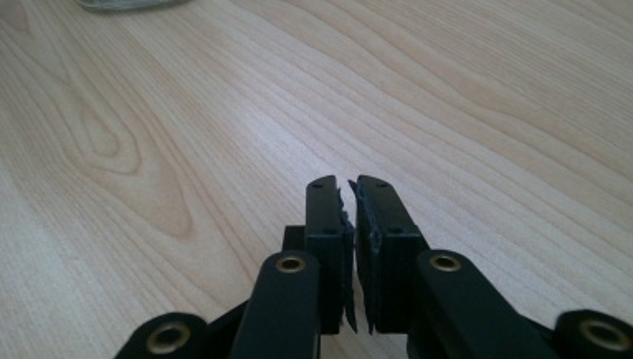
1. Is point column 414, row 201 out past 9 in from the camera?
No
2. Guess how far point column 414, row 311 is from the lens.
0.071 m
